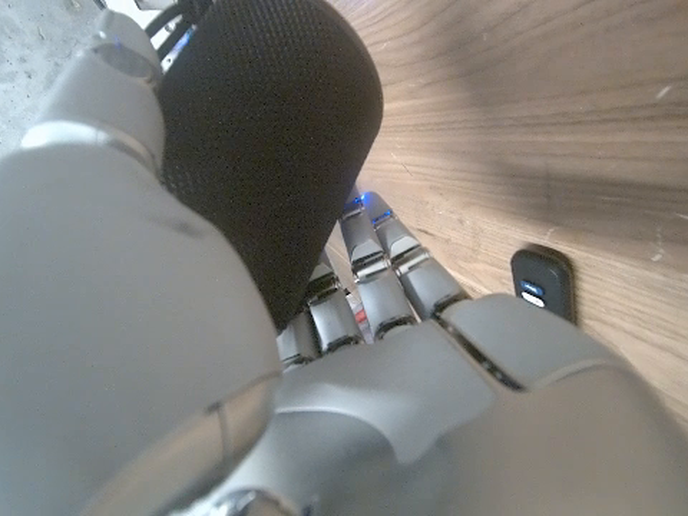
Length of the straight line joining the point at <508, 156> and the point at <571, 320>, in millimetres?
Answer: Around 113 millimetres, point to point.
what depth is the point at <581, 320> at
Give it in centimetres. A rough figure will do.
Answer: Approximately 23 centimetres.
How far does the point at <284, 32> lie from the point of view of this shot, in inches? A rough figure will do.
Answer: Estimated at 3 inches.
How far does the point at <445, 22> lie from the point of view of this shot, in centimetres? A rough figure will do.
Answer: Close to 21 centimetres.
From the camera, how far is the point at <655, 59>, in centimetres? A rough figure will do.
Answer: The camera is 13 centimetres from the point at <655, 59>.
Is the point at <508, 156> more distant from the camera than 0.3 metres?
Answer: nope
